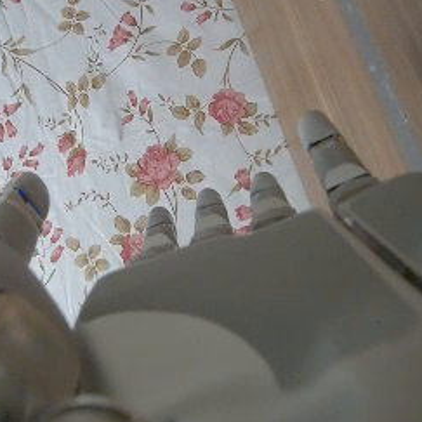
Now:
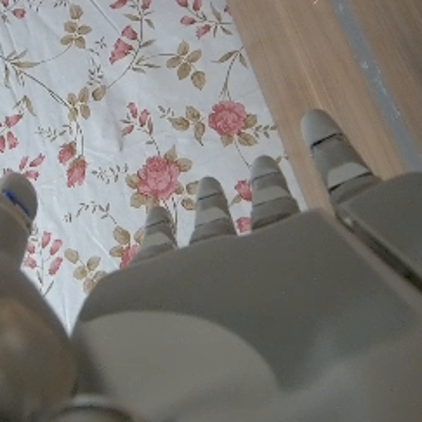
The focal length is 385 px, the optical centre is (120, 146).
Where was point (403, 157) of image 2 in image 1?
[405, 153]
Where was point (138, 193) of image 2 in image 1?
[138, 182]
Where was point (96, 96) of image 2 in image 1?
[95, 84]
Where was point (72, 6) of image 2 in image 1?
out of view
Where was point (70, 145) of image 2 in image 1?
[70, 134]
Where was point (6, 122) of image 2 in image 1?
[4, 110]
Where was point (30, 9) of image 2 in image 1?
out of view
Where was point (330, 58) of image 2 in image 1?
[337, 56]
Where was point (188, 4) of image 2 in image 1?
out of view
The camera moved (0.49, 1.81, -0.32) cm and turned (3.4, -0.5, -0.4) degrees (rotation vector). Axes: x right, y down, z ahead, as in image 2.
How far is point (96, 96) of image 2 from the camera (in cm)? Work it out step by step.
In image 1: (95, 84)
Lens distortion: small, but non-square pixels can throw off triangulation
Depth by eye ≈ 55.1 cm
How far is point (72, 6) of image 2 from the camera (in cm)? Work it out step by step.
In image 1: out of view, so can't triangulate
Depth by eye ≈ 59.0 cm
